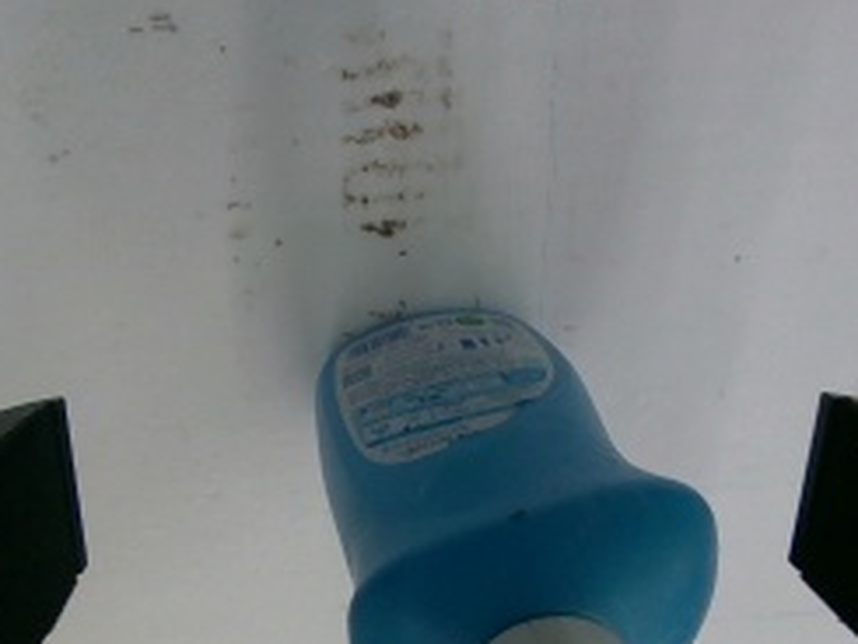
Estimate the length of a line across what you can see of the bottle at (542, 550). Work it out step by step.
Real size: about 7.7 cm
Edge pixels: (355, 581), (711, 524)
Size in pixels = sqrt((711 - 355)^2 + (581 - 524)^2) = 361 px
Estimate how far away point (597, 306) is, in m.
0.30
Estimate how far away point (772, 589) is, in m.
0.35
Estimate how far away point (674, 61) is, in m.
0.27
